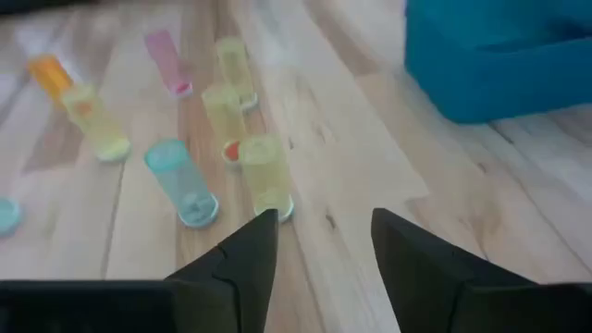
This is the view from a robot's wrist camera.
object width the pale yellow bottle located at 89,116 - 0.9 inches
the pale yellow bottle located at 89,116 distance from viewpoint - 8.6 inches
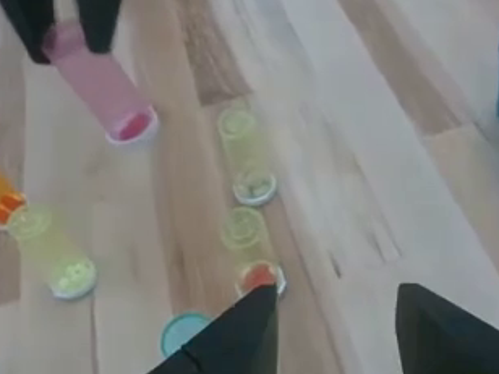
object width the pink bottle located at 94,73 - 0.9 inches
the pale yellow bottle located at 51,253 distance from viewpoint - 10.6 inches
